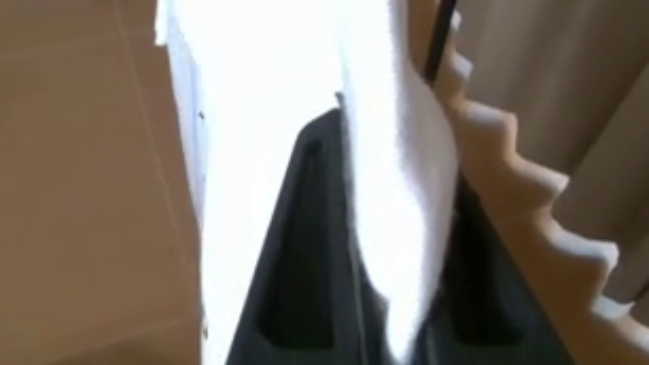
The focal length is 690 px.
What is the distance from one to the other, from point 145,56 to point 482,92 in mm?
781

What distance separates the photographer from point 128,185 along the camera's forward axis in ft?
4.476

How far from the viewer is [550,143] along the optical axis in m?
1.379

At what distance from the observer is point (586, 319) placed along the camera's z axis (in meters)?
1.246

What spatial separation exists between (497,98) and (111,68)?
2.861 feet

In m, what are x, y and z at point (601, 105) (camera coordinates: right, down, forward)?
(0.485, -0.135, 1.192)

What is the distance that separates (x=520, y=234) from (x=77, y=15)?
3.758 feet

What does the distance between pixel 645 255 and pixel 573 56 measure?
1.223 feet

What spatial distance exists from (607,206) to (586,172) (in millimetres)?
73

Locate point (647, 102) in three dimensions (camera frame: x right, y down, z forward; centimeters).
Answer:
(51.1, -12.5, 107.2)

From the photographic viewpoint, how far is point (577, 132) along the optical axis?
1285 millimetres

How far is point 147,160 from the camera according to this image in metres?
1.403

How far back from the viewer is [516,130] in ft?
4.846

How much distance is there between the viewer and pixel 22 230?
1.288m

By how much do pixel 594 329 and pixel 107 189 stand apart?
37.78 inches

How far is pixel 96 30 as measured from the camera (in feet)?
5.292

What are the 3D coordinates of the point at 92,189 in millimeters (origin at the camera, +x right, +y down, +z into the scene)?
(-460, 15, 1351)

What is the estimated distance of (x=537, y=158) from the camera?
1.448m
